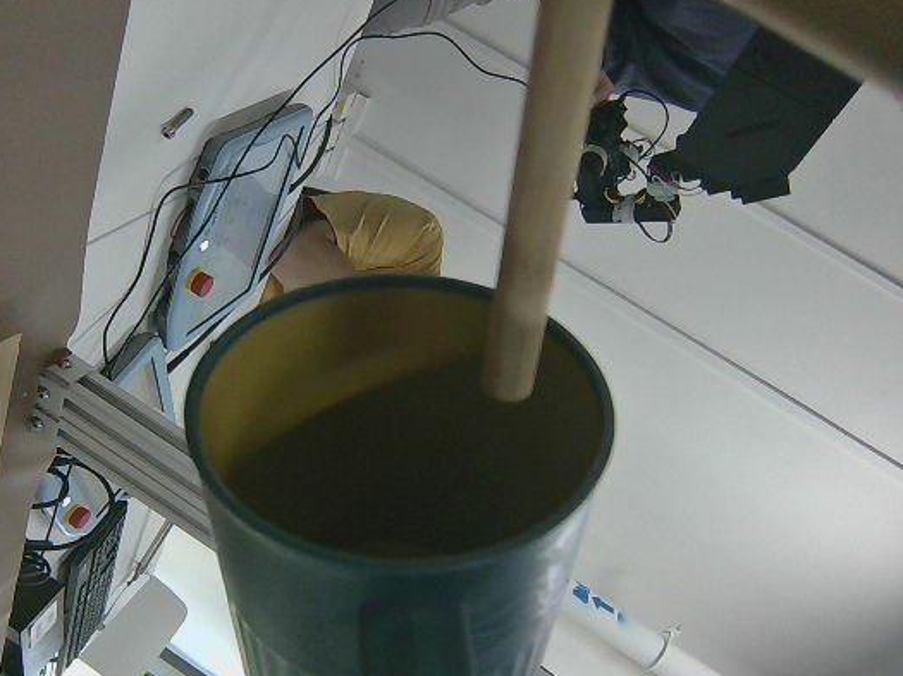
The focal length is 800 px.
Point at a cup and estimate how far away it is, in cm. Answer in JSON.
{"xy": [396, 511], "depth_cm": 21.6}
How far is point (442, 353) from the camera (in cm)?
18.9
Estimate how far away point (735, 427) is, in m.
2.43
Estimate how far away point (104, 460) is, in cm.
57.4
